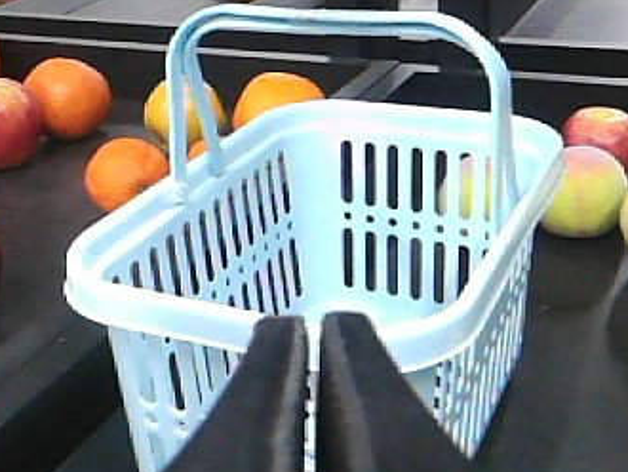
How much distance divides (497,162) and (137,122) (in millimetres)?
707

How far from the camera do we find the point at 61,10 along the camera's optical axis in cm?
162.6

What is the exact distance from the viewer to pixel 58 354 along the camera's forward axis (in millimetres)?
531

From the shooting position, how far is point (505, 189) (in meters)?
0.483

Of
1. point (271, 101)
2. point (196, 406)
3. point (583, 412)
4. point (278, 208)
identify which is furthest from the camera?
point (271, 101)

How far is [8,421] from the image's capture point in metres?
0.482

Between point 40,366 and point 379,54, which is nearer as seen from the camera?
point 40,366

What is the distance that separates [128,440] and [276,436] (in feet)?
1.568

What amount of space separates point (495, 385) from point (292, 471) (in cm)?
47.4

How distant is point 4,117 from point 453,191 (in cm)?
52.2

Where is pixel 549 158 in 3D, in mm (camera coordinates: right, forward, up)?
(132, 528, 43)

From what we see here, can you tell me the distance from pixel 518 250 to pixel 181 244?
185mm

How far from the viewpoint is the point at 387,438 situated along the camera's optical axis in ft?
0.289

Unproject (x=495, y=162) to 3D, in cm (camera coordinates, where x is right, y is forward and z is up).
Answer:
(8.9, 46.2, 3.6)

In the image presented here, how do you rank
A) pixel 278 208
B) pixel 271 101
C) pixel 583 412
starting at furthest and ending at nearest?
pixel 271 101 → pixel 278 208 → pixel 583 412

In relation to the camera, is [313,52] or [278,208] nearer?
[278,208]

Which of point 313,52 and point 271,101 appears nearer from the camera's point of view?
point 271,101

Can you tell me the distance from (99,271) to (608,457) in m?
0.295

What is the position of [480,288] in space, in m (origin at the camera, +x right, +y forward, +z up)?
(0.070, 0.404, -0.022)

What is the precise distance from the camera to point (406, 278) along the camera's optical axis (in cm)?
65.2

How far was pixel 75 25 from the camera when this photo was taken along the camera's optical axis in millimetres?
1289

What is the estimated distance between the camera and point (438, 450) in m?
0.087

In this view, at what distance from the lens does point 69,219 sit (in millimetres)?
856
